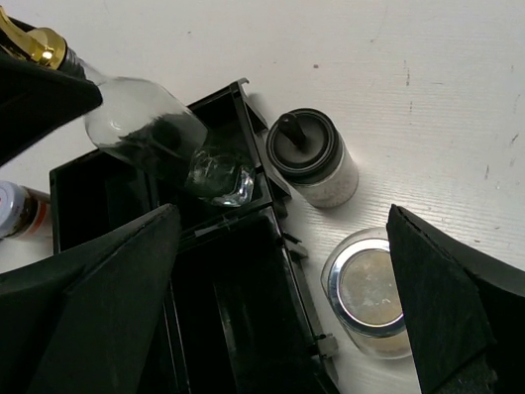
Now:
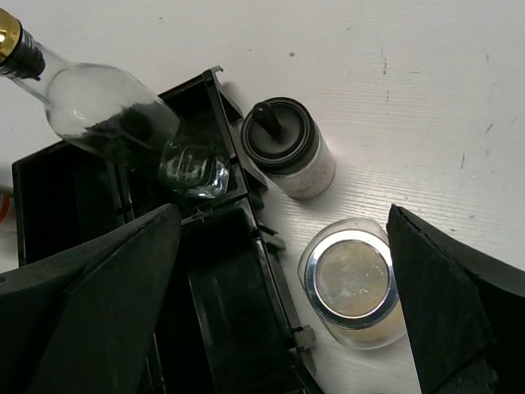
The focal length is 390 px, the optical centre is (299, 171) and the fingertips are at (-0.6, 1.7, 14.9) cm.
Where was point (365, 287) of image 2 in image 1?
[387, 297]
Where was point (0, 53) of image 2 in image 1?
[47, 69]
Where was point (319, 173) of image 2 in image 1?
[342, 183]
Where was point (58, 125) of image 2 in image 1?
[95, 135]
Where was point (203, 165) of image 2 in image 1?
[229, 174]
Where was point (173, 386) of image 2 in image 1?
[198, 390]
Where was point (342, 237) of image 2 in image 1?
[365, 246]
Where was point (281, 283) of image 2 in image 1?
[304, 291]
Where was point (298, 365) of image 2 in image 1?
[321, 373]
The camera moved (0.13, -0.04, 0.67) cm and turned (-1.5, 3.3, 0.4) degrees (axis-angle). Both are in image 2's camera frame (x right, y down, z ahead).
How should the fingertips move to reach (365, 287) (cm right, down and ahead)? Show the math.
Same point in image 1: (387, 297)
Lens distortion: small
Corrected for the turn = (387, 297) rotated by (1.5, -3.3, -0.4) degrees = (364, 284)
Disparity in y = 284 − 287 = -3 px, too small to triangulate
Estimated depth ≈ 26.7 cm
Right of the camera = (x − centre x) × depth / focal length = (365 − 299) × 26.7 / 390 = 4.5 cm
Down from the camera = (y − centre y) × depth / focal length = (287 − 171) × 26.7 / 390 = 7.9 cm
Offset = (right, down, depth) − fingertips = (4.5, 7.9, 26.7) − (-0.6, 1.7, 14.9) = (5.1, 6.2, 11.8) cm
Is that point where the fingertips would close? no
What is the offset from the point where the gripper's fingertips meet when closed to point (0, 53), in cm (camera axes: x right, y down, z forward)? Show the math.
Same point in image 1: (47, 69)
Lens distortion: small, but the point shifts too little to triangulate reliably
Estimated depth ≈ 19.9 cm
Right of the camera ≈ -15.5 cm
Down from the camera ≈ -6.1 cm
Offset = (right, down, depth) − fingertips = (-15.5, -6.1, 19.9) − (-0.6, 1.7, 14.9) = (-14.9, -7.8, 5.0) cm
Is that point where the fingertips would close? no
